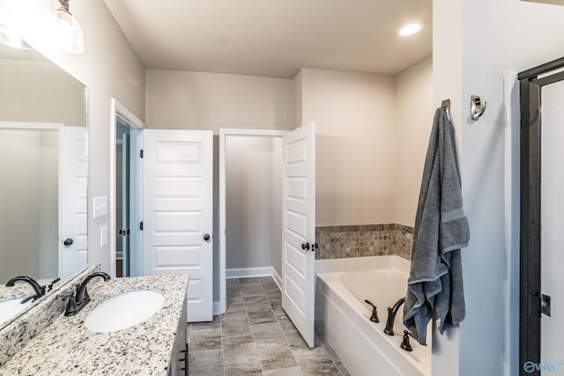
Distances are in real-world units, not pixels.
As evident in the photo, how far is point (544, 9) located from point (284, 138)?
2.18m

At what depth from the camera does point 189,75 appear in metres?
2.98

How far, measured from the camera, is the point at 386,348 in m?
1.73

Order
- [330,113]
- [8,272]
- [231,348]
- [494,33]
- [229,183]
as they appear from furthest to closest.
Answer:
1. [229,183]
2. [330,113]
3. [231,348]
4. [494,33]
5. [8,272]

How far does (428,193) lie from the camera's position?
118cm

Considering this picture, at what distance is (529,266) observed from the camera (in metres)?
1.14

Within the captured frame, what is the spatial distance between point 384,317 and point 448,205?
1.68 metres

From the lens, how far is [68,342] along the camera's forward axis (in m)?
0.99

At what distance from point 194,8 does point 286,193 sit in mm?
1818

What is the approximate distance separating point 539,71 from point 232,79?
2.65 meters

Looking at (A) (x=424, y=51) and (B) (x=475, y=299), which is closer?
(B) (x=475, y=299)

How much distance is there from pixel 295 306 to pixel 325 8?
8.46 feet

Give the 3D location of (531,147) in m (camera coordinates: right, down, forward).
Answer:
(1.03, -0.17, 1.12)

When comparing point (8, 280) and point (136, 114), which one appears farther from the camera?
point (136, 114)

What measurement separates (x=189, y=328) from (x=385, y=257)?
2.20 metres

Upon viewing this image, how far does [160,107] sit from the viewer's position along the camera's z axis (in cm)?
294

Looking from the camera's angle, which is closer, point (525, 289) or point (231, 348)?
point (525, 289)

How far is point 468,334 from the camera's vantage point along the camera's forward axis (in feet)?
3.77

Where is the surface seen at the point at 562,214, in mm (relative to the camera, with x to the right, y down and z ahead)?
(1075, 101, 1045)

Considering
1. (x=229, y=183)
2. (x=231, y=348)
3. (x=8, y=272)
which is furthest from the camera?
(x=229, y=183)

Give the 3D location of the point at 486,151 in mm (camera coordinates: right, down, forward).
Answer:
(877, -159, 1173)

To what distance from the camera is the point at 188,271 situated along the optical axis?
2.86m

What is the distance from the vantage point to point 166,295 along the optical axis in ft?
4.51
